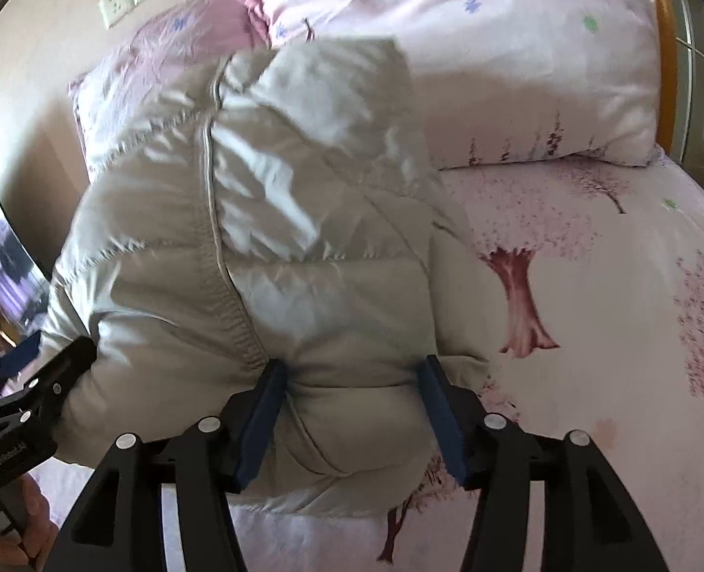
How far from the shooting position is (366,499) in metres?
0.10

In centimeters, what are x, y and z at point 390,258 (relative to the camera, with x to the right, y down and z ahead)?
(1.4, -1.0, 10.6)

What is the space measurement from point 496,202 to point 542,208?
4.6cm

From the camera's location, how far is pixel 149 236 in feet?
0.35

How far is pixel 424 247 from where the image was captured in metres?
0.11

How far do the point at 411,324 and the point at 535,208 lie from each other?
0.21 metres

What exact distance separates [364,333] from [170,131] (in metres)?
0.14

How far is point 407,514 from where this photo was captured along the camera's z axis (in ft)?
0.35

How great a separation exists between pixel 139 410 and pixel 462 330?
13.3 cm

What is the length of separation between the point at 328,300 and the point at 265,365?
1.42 inches

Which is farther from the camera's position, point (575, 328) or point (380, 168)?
point (575, 328)

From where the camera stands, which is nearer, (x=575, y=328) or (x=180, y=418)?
(x=180, y=418)

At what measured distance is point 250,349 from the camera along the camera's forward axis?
107mm

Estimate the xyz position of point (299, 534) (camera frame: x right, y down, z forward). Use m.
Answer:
(-0.026, 0.121, 0.108)

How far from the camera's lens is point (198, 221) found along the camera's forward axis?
0.11 metres

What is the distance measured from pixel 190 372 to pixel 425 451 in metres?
0.10

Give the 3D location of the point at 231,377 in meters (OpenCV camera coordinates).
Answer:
(-0.046, 0.035, 0.106)

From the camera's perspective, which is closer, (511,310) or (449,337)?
(449,337)

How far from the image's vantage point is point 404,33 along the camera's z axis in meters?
0.21

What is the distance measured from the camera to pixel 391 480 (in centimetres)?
10.3

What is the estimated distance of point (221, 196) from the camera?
4.33 inches
